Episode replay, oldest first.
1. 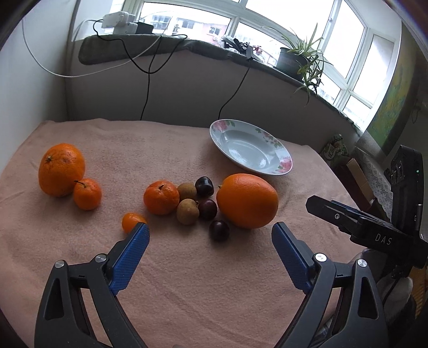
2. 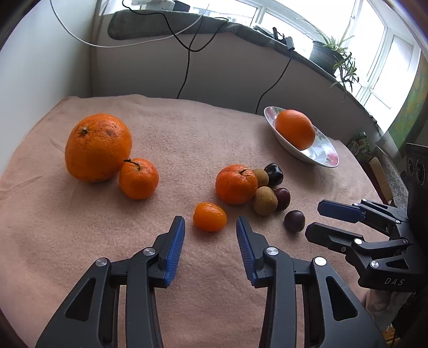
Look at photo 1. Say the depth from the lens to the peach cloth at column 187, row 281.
0.136 m
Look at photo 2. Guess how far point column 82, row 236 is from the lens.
0.098 m
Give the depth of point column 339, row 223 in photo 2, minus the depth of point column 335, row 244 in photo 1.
-0.032 m
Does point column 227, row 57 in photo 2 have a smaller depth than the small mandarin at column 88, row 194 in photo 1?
no
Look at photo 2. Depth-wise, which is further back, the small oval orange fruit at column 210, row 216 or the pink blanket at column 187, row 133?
the pink blanket
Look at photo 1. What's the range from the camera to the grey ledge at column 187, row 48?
0.319 m
